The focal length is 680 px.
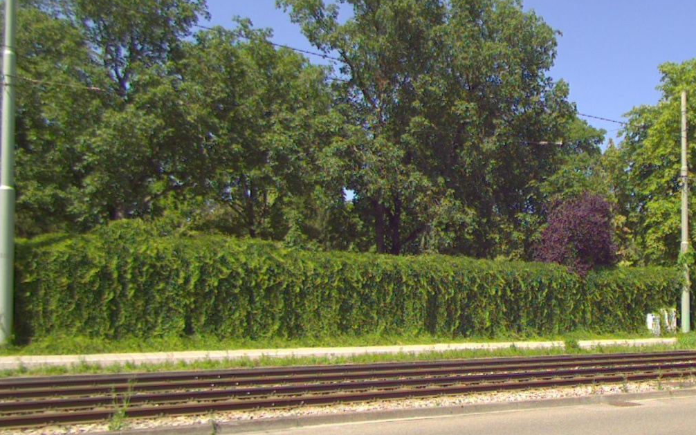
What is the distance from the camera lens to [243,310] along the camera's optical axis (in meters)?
20.9

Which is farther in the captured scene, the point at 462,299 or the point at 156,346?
the point at 462,299

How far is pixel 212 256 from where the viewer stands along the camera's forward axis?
67.8ft

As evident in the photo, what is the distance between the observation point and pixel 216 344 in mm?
19417

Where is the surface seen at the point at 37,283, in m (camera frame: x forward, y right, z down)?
(18.98, -7.77, 1.70)

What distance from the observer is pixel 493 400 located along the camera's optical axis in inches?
379

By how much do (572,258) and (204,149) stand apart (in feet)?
50.1

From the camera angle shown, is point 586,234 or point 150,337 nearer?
point 150,337

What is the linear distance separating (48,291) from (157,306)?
2596mm

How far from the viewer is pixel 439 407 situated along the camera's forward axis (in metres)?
9.30

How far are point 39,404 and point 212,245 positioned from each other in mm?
10510

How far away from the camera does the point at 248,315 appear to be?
2096 centimetres

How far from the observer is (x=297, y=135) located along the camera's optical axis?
3070 cm

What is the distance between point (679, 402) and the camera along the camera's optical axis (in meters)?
9.32

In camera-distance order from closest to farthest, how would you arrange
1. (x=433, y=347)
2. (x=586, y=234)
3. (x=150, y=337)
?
(x=433, y=347)
(x=150, y=337)
(x=586, y=234)

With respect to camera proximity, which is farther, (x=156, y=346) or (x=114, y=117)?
(x=114, y=117)

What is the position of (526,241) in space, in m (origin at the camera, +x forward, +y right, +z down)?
(26.89, 7.18, 0.88)

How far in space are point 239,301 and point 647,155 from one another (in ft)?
85.4

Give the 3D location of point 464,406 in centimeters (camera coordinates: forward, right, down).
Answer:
(930, 163, 255)

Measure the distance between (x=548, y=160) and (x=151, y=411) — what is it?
2759 cm

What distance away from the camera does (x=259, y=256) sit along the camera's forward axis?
21204 mm

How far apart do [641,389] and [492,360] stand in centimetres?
507

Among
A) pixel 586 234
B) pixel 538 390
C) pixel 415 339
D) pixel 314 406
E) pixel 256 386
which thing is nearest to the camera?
pixel 314 406
